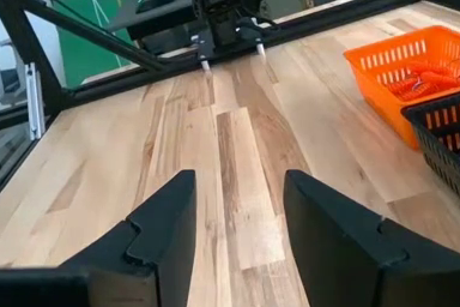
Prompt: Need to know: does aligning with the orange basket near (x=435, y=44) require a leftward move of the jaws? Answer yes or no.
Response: no

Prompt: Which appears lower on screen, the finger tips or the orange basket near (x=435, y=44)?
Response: the finger tips

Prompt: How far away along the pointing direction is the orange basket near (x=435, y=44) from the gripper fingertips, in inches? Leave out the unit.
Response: 13.4

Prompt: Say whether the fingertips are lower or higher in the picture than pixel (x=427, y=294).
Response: higher

